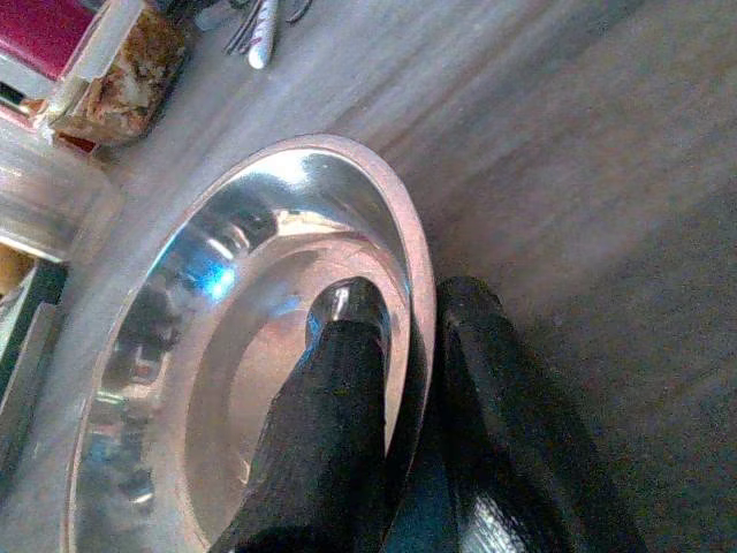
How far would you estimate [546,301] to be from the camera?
0.100 metres

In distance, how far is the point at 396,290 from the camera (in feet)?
0.441

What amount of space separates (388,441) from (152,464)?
0.441ft

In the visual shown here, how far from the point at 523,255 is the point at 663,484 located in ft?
0.171

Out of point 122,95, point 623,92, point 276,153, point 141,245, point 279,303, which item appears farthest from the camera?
point 122,95

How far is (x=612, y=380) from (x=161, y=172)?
346mm

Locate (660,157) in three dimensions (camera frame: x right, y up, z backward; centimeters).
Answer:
(6.1, 2.3, -9.5)

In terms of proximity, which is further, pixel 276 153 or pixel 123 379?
pixel 123 379

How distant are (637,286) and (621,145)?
1.32 inches

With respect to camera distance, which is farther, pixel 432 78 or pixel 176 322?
pixel 176 322

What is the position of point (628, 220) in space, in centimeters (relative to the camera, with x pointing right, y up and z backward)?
(5.4, 1.0, -9.5)

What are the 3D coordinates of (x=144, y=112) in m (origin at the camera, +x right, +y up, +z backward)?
(-0.198, 0.141, -0.417)

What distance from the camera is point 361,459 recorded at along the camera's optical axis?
0.191 ft

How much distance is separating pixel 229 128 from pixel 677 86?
23.9 centimetres

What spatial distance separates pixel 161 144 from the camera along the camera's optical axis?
375 mm

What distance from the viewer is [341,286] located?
0.308 feet

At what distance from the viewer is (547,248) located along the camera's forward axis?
0.344 ft

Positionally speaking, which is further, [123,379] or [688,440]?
[123,379]

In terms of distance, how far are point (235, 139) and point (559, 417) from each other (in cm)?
24.3

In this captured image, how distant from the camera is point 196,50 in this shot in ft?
1.361

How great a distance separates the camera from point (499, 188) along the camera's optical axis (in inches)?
4.75

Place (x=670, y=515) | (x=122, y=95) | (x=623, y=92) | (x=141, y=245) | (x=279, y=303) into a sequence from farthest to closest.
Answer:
1. (x=122, y=95)
2. (x=141, y=245)
3. (x=279, y=303)
4. (x=623, y=92)
5. (x=670, y=515)

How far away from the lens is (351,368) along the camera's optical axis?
0.067m
